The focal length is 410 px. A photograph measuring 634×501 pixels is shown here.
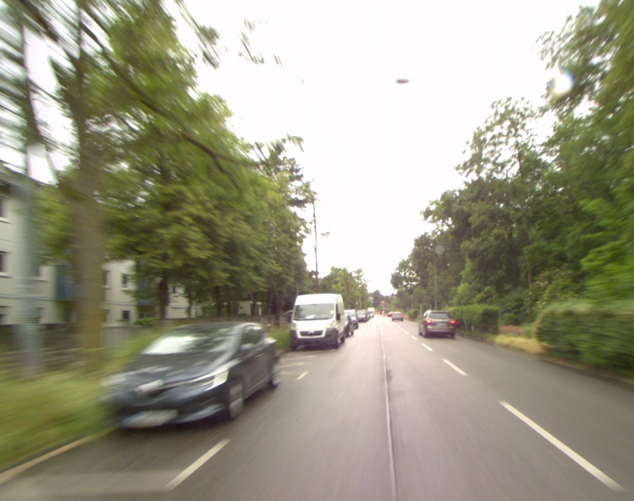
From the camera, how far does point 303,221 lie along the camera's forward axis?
44.9m

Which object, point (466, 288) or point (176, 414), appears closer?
point (176, 414)

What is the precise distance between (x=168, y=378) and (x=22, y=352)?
19.9 feet

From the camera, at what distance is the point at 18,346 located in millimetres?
9951

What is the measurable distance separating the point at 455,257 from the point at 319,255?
1796 inches

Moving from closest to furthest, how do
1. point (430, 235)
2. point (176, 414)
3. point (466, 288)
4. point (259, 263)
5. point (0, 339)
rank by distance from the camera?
point (176, 414) → point (0, 339) → point (259, 263) → point (466, 288) → point (430, 235)

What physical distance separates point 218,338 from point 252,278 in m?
17.2

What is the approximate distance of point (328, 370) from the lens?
11678 mm

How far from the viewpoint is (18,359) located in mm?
9941

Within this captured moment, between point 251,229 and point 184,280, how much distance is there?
18.1ft

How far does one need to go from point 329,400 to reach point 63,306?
80.4 ft

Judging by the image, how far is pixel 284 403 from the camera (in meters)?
7.50

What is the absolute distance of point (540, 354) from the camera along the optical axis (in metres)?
12.5

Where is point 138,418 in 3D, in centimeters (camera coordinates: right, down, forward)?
(-220, 214, 539)

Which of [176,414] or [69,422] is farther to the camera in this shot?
[69,422]

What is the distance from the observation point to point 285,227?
1437 inches

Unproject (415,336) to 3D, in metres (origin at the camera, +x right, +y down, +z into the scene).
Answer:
(6.06, 5.12, 23.81)

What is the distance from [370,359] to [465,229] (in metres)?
28.2

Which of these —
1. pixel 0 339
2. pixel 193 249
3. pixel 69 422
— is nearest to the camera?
pixel 69 422

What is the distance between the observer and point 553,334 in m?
11.0

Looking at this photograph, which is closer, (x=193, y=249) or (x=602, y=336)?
(x=602, y=336)

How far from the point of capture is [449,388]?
25.9ft

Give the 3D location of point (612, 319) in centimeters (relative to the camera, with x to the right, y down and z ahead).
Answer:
(637, 143, 793)
